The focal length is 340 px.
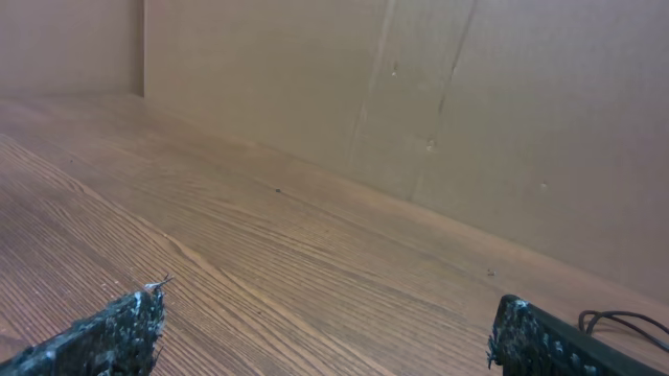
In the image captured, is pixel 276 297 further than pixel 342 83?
No

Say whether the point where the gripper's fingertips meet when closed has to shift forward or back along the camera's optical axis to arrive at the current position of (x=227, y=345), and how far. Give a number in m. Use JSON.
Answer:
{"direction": "forward", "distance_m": 0.203}

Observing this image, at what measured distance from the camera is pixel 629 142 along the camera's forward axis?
474 millimetres

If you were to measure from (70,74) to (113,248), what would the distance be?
74.6 cm

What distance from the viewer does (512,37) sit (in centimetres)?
51.2

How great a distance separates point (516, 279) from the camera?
478 mm

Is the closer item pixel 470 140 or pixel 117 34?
pixel 470 140

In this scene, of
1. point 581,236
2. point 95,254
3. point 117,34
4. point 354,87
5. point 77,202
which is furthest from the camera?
point 117,34

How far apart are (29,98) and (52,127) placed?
0.223 metres

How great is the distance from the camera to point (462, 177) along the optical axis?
59.9 centimetres

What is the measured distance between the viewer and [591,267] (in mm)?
536

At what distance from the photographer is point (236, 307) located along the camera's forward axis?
33.8 centimetres

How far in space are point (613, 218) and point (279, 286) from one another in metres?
0.502

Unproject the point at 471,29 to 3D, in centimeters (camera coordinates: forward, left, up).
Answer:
(53.6, -22.3, 24.9)

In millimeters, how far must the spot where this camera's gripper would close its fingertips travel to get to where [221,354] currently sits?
241

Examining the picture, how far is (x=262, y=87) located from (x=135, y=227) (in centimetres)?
44.8

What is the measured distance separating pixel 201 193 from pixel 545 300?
51.3cm

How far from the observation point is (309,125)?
2.388ft

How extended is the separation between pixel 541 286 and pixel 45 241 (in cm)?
62.5

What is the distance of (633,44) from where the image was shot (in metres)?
0.448

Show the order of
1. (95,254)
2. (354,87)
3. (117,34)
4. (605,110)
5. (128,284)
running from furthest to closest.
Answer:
(117,34) > (354,87) > (605,110) > (95,254) > (128,284)

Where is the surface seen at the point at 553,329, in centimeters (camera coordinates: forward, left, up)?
(7.2, -4.8, -3.1)

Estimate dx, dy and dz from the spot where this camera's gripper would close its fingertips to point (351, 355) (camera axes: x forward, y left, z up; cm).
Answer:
(21.7, -1.9, -12.2)

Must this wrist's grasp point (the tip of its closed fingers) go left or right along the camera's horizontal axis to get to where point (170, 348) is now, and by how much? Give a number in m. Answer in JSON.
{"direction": "left", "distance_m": 0.136}

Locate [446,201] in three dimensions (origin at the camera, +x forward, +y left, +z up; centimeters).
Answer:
(62.4, -21.2, -2.8)

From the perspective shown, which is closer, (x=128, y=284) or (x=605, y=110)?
(x=128, y=284)

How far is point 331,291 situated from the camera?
0.384 metres
